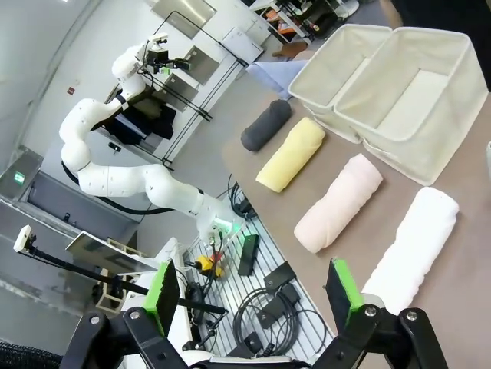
**Question:** gripper aperture needed for the dark grey roll at [273, 118]?
**Answer:** The dark grey roll at [273, 118]: about 7.8 centimeters.

**Question:** What would a ruler say the dark grey roll at [273, 118] is, lengthwise?
**Answer:** Looks like 20.8 centimeters.

**Question:** What's nearer the camera in this picture, the pink roll at [358, 180] or the white roll at [396, 280]?
**Answer:** The white roll is nearer.

**Question:** Find the depth of the dark grey roll at [273, 118].
**Answer:** That's 90.5 centimeters.

